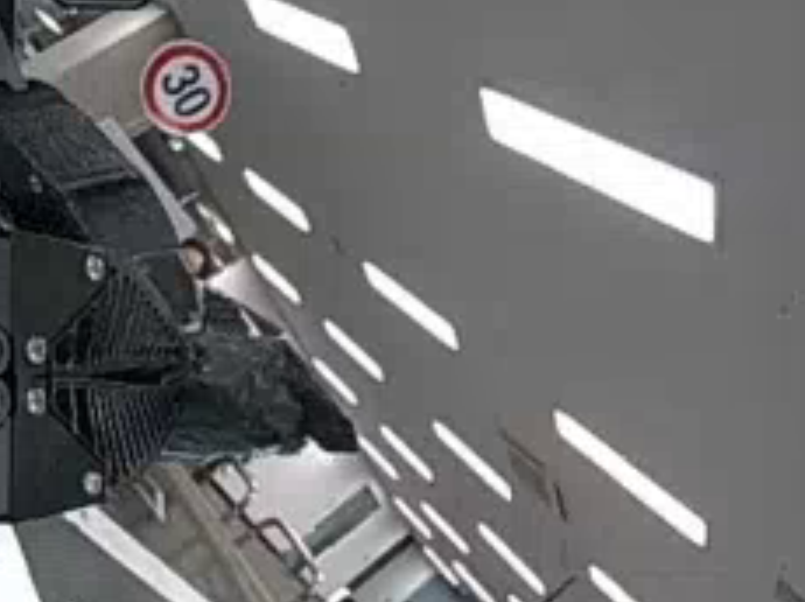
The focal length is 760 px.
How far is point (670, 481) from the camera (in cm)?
437.0
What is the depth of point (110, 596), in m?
3.696
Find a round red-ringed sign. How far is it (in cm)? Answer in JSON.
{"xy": [187, 89], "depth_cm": 368.8}
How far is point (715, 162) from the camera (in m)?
2.550
